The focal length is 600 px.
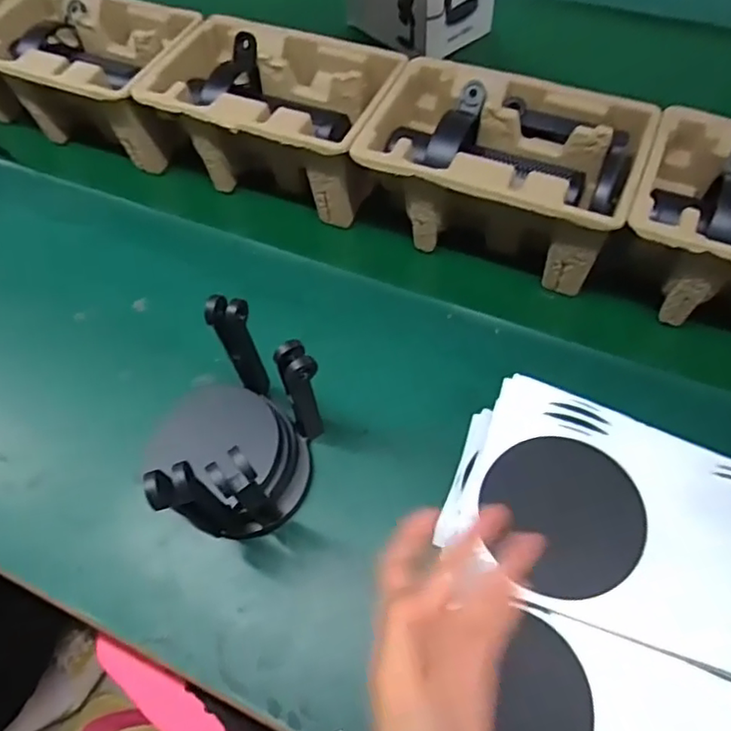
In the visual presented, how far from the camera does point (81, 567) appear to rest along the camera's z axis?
445 millimetres

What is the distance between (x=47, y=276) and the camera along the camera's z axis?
0.58 meters

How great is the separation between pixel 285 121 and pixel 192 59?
15.1 centimetres

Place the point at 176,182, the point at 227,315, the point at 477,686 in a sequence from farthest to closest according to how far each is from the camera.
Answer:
the point at 176,182 → the point at 227,315 → the point at 477,686

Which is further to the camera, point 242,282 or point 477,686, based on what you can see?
point 242,282

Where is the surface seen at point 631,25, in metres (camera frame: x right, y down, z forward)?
(0.637, -0.816, 1.437)

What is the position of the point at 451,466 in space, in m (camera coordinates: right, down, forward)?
(0.064, 0.076, 0.448)

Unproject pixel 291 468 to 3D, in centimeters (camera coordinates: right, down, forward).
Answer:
(-5.6, 7.7, 44.8)

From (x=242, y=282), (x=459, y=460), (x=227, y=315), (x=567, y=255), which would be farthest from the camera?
(x=242, y=282)

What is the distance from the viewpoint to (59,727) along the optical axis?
980 millimetres

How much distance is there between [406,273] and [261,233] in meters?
0.17

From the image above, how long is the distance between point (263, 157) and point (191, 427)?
0.30m

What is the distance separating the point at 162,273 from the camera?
1.889ft

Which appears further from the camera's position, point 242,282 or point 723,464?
point 242,282

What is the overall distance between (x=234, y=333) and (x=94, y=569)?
0.21 metres

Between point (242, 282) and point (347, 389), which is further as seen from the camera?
point (242, 282)

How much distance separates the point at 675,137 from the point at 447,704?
459 mm

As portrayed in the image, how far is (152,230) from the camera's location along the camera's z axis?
23.50 inches

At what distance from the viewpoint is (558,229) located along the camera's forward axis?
486 mm

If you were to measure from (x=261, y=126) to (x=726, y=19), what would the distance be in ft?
3.94

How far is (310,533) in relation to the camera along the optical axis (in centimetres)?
44.2

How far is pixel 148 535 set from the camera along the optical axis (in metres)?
0.46

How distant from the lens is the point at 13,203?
628 millimetres
